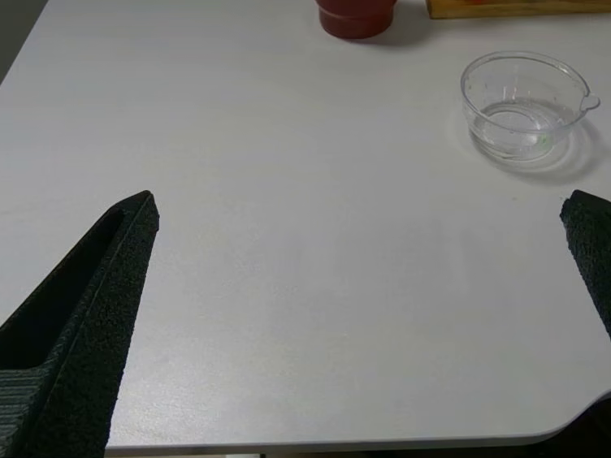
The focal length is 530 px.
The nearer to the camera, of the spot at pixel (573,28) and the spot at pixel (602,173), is the spot at pixel (602,173).
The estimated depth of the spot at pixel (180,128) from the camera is 41.4 centimetres.
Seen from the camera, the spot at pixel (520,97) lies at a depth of 40.4 centimetres.
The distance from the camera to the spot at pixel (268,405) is 27.9 centimetres.
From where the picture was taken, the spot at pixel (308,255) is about 33.4 centimetres away.
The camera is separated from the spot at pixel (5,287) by 33.6 centimetres.
